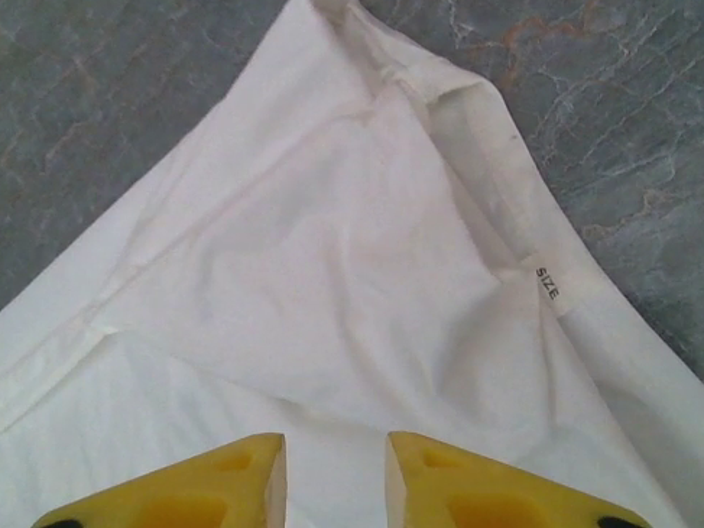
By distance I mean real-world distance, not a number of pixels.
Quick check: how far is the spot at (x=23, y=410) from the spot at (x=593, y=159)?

The vector from the spot at (x=23, y=410) to the spot at (x=593, y=159) has a length of 13.1 inches.

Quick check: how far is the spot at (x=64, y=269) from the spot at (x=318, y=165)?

The vector from the spot at (x=64, y=269) to the spot at (x=318, y=165) has a length of 7.6 inches.

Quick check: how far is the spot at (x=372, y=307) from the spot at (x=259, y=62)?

The vector from the spot at (x=372, y=307) to the spot at (x=259, y=62) has a length of 4.6 inches.

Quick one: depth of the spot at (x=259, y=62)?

The camera is separated from the spot at (x=259, y=62) by 9.4 inches.

